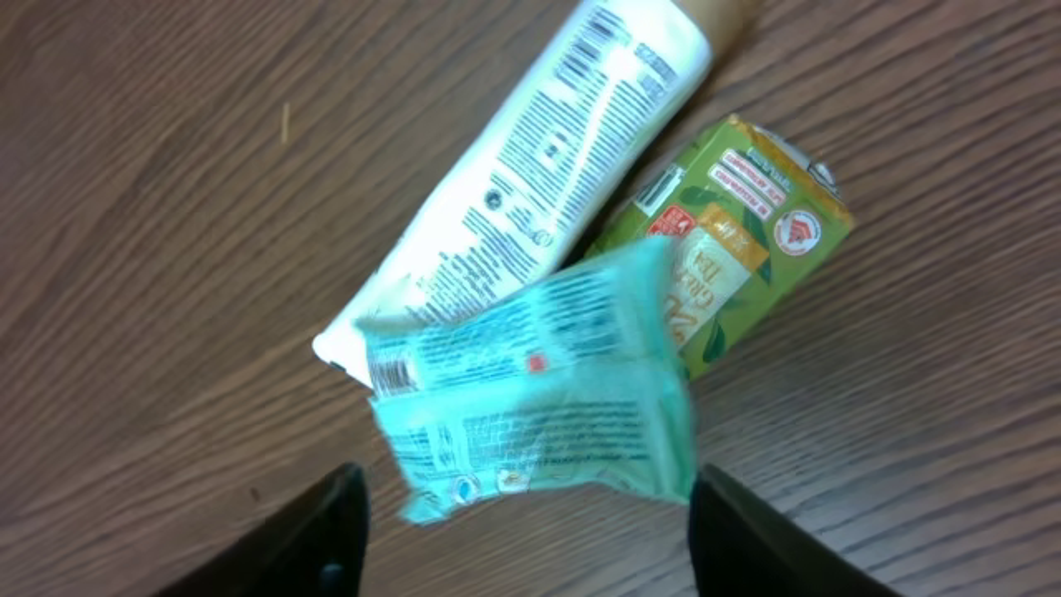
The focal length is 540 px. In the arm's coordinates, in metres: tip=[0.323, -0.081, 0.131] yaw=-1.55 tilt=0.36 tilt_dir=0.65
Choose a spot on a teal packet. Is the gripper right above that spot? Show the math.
Teal packet: pixel (532, 397)
Where the gripper would land: (581, 372)
Gap right in the image ≈ -0.016 m
Gap up in the image ≈ -0.010 m
Image right, in the arm's axes = (cos(yaw), sin(yaw)) = (cos(-1.55), sin(-1.55)) = (0.021, -1.000)
Image up, in the arm's axes = (-sin(yaw), cos(yaw)) = (1.000, 0.021)
Move = gap right × image right + gap up × image up = -0.016 × (0.021, -1.000) + (-0.010) × (1.000, 0.021) = (-0.010, 0.016) m
Target = tip + move = (0.323, -0.081) + (-0.010, 0.016) = (0.313, -0.065) m
Distance to move = √((-0.010)² + 0.016²) = 0.019 m
Lined up (within 0.02 m)? 0.019 < 0.02, so yes
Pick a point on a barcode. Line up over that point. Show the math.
Barcode: pixel (660, 188)
Where the gripper would land: (581, 372)
Gap right in the image ≈ 0.023 m
Gap up in the image ≈ 0.060 m
Image right, in the arm's axes = (cos(yaw), sin(yaw)) = (cos(-1.55), sin(-1.55)) = (0.021, -1.000)
Image up, in the arm's axes = (-sin(yaw), cos(yaw)) = (1.000, 0.021)
Move = gap right × image right + gap up × image up = 0.023 × (0.021, -1.000) + 0.060 × (1.000, 0.021) = (0.060, -0.022) m
Target = tip + move = (0.323, -0.081) + (0.060, -0.022) = (0.383, -0.103) m
Distance to move = √(0.060² + (-0.022)²) = 0.064 m
Lined up to begin with (within 0.02 m)? 0.064 ≥ 0.02, so no
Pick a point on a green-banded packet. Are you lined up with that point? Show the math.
Green-banded packet: pixel (741, 198)
Where the gripper would land: (581, 372)
Gap right in the image ≈ 0.048 m
Gap up in the image ≈ 0.055 m
Image right, in the arm's axes = (cos(yaw), sin(yaw)) = (cos(-1.55), sin(-1.55)) = (0.021, -1.000)
Image up, in the arm's axes = (-sin(yaw), cos(yaw)) = (1.000, 0.021)
Move = gap right × image right + gap up × image up = 0.048 × (0.021, -1.000) + 0.055 × (1.000, 0.021) = (0.056, -0.047) m
Target = tip + move = (0.323, -0.081) + (0.056, -0.047) = (0.379, -0.128) m
Distance to move = √(0.056² + (-0.047)²) = 0.073 m
Lined up (within 0.02 m)? 0.073 ≥ 0.02, so no
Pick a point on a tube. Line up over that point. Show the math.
Tube: pixel (617, 73)
Where the gripper would land: (581, 372)
Gap right in the image ≈ 0.008 m
Gap up in the image ≈ 0.096 m
Image right, in the arm's axes = (cos(yaw), sin(yaw)) = (cos(-1.55), sin(-1.55)) = (0.021, -1.000)
Image up, in the arm's axes = (-sin(yaw), cos(yaw)) = (1.000, 0.021)
Move = gap right × image right + gap up × image up = 0.008 × (0.021, -1.000) + 0.096 × (1.000, 0.021) = (0.096, -0.006) m
Target = tip + move = (0.323, -0.081) + (0.096, -0.006) = (0.419, -0.087) m
Distance to move = √(0.096² + (-0.006)²) = 0.096 m
Lined up to begin with (within 0.02 m)? 0.096 ≥ 0.02, so no
